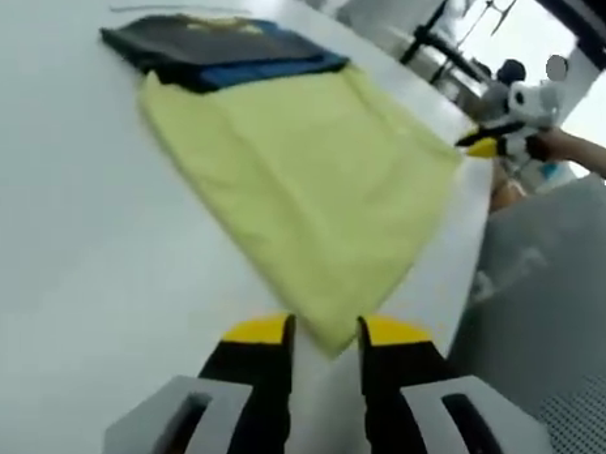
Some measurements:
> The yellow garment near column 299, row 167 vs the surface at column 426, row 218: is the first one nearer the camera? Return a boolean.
true
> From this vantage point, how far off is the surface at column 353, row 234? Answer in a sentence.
The depth of the surface at column 353, row 234 is 0.183 m.
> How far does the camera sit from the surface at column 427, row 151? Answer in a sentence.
From where the picture was taken, the surface at column 427, row 151 is about 0.324 m away.
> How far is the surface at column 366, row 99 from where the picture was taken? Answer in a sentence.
The depth of the surface at column 366, row 99 is 0.336 m.
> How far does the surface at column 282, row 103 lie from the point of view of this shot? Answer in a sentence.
The surface at column 282, row 103 is at a depth of 0.243 m.
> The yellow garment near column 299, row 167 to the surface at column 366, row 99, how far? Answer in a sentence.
The actual distance between the yellow garment near column 299, row 167 and the surface at column 366, row 99 is close to 0.205 m.
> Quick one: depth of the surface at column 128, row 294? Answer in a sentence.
The camera depth at the surface at column 128, row 294 is 0.104 m.
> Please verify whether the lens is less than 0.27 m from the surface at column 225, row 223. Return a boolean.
true
